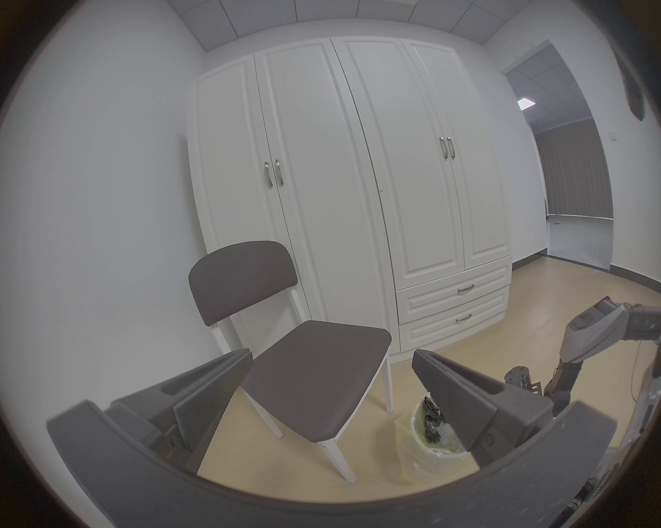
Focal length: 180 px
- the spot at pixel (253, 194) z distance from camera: 0.675 metres
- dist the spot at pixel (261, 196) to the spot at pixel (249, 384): 0.672 metres
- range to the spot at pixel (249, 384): 0.415 metres
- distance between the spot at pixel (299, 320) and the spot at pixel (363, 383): 0.481 metres
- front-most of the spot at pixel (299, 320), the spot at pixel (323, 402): The spot at pixel (323, 402)
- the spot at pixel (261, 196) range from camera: 0.678 metres
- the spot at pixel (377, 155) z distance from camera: 0.661 metres
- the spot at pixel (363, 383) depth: 0.360 metres
